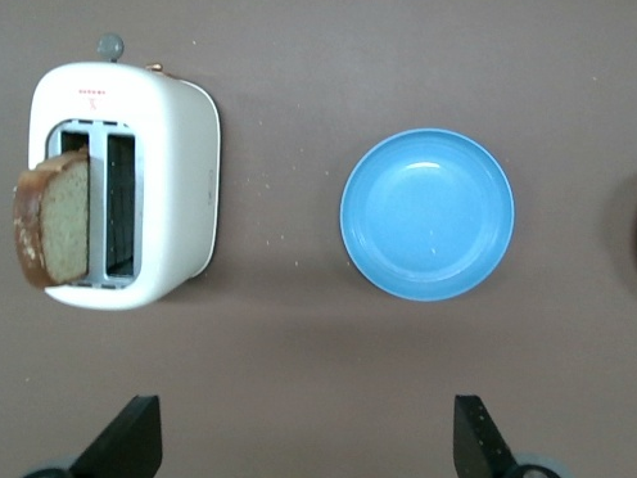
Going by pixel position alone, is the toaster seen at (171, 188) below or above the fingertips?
In the photo, the toaster seen at (171, 188) is above the fingertips.

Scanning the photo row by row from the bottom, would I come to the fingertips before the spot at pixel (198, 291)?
Yes.

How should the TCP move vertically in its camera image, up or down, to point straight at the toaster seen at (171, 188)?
Should be up.

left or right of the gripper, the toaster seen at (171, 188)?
The answer is left.

